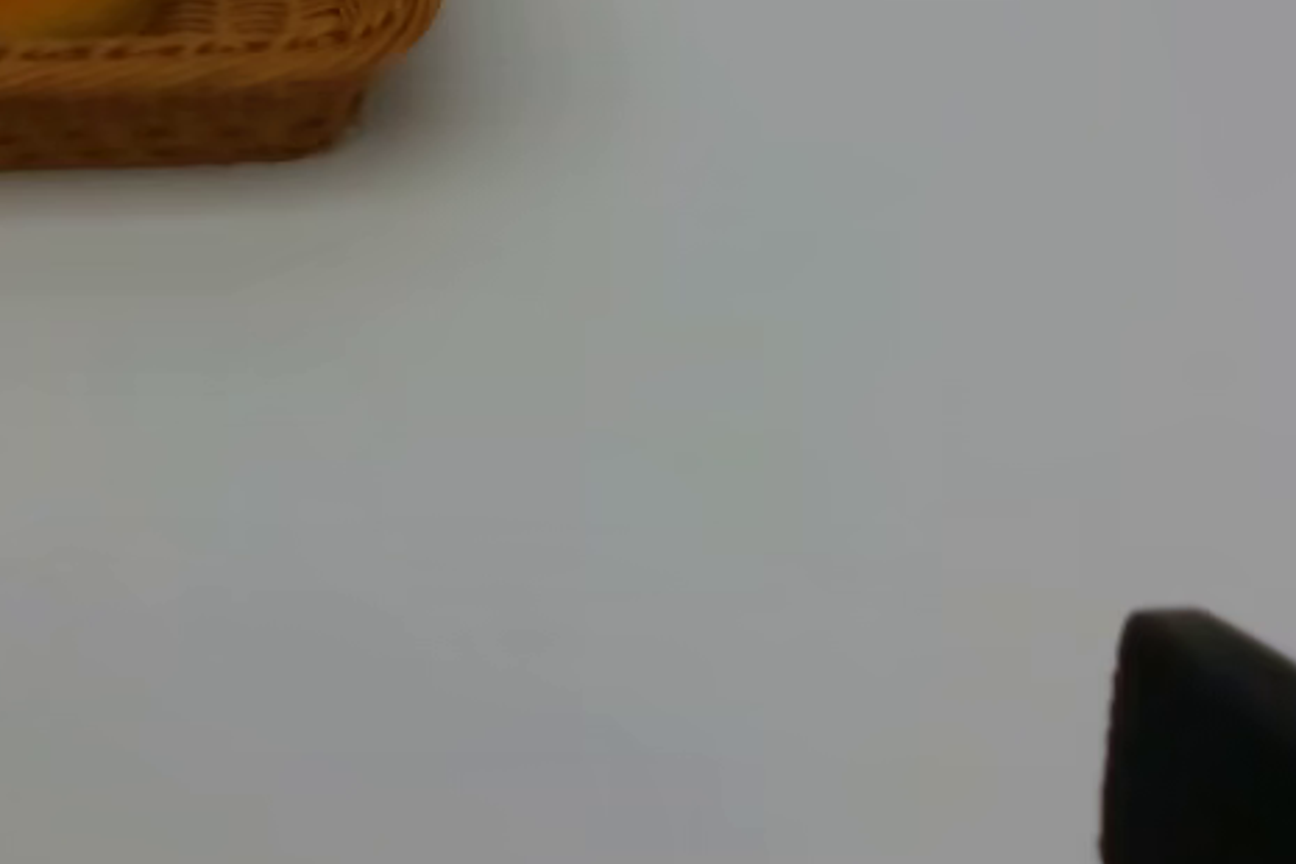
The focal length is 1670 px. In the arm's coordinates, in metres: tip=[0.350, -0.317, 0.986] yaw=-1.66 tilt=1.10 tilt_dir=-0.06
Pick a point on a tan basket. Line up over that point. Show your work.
Tan basket: pixel (213, 96)
Spot straight below the gripper: below the image
Error right in the image ≈ -0.069 m
Error up in the image ≈ 0.302 m
Image right, in the arm's axes = (cos(yaw), sin(yaw)) = (cos(-1.66), sin(-1.66)) = (-0.089, -0.996)
Image up, in the arm's axes = (-sin(yaw), cos(yaw)) = (0.996, -0.089)
Move = error right · image right + error up · image up = -0.069 · (-0.089, -0.996) + 0.302 · (0.996, -0.089) = (0.307, 0.042) m
New position = tip + move = (0.350, -0.317) + (0.307, 0.042) = (0.657, -0.275) m
Distance to move = √(0.307² + 0.042²) = 0.310 m
Lined up before moving (within 0.02 m)? 0.310 ≥ 0.02, so no
